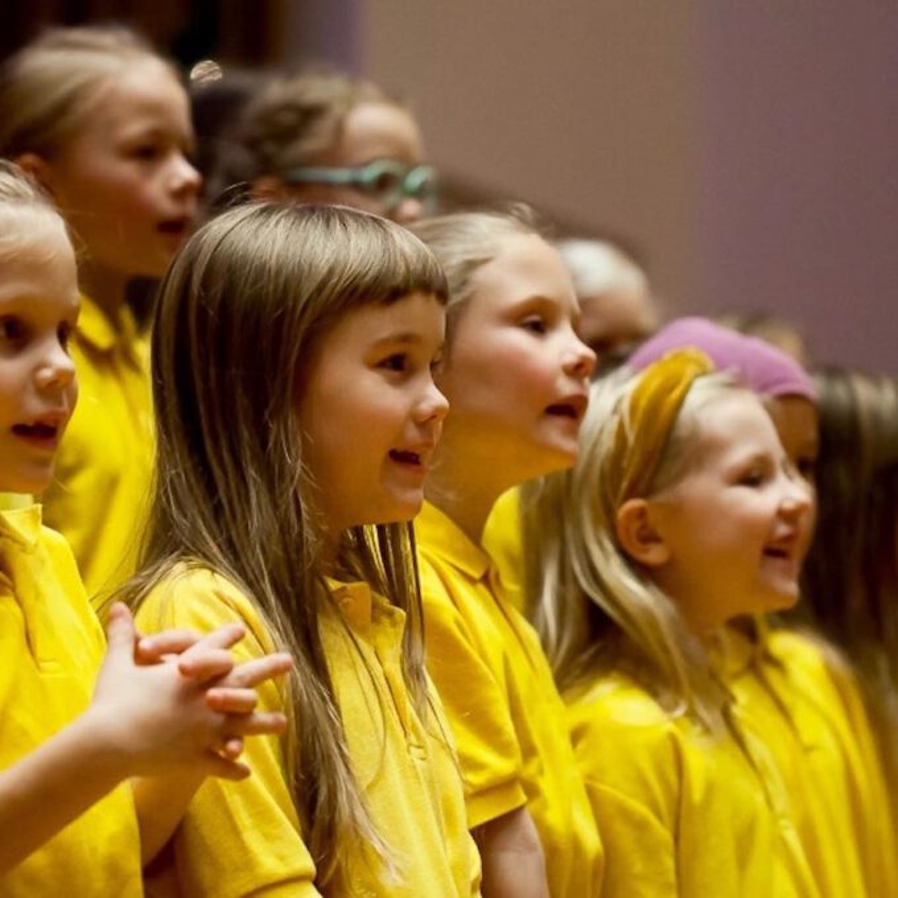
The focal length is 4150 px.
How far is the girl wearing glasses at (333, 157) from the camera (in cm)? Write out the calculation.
Opposite edges: (208, 178), (435, 184)
Actual size: about 35.9 cm
Size in pixels = sqrt((435 - 208)^2 + (184 - 178)^2) = 227 px
Distance = focal length * actual size / size in pixels = 4150 * 35.9 / 227 = 656.3 cm
